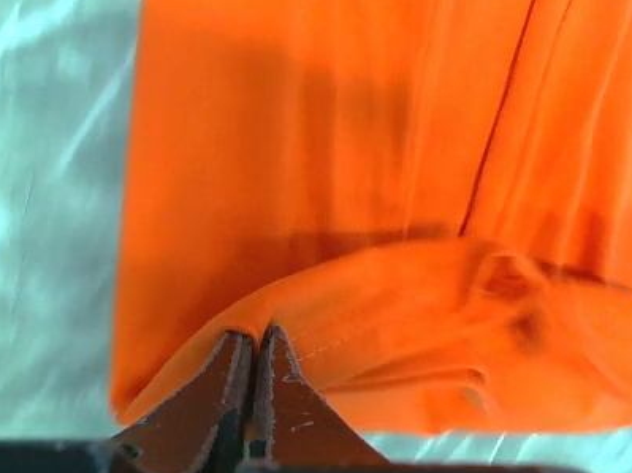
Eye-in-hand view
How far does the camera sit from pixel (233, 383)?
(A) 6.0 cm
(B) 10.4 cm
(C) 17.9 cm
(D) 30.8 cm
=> B
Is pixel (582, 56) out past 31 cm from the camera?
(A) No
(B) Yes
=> A
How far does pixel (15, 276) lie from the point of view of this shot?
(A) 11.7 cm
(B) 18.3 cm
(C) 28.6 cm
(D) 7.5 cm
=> B
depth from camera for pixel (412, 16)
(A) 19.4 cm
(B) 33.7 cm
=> A
